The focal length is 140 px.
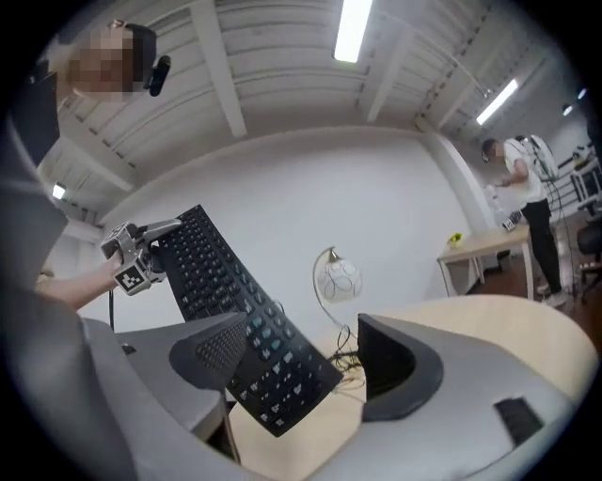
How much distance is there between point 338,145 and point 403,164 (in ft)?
3.126

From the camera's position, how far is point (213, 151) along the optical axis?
126.4 centimetres

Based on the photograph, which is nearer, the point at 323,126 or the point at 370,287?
the point at 370,287

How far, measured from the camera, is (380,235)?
1267 millimetres

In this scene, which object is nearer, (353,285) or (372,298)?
(353,285)

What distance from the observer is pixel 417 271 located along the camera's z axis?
1211 mm

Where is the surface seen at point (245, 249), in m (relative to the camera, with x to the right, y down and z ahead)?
(-0.459, 0.071, 1.129)

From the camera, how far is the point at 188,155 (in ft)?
4.054

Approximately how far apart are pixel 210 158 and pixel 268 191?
0.858 meters

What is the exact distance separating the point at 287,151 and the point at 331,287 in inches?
61.23

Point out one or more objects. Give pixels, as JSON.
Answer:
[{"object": "keyboard", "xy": [235, 309]}]

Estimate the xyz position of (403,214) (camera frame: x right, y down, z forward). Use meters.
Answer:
(1.128, -0.289, 1.359)

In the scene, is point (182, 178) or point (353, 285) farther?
point (182, 178)

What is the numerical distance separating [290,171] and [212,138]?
1068 millimetres

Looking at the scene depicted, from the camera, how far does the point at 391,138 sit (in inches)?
67.16

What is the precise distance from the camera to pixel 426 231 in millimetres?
1343

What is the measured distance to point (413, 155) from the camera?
1.670 metres

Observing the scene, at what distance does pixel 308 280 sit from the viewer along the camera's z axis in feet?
3.643
